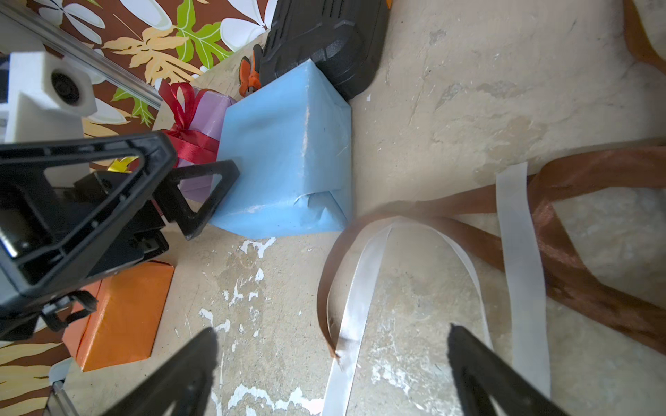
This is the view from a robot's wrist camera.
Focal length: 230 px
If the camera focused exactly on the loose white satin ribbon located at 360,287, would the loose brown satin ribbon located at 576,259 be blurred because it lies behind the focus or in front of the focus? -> in front of the focus
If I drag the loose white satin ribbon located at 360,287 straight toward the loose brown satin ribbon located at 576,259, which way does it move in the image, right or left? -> right
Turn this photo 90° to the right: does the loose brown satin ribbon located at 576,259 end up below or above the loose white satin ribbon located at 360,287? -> below
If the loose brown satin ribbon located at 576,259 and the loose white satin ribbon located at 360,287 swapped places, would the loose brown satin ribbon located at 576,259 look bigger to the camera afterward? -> no
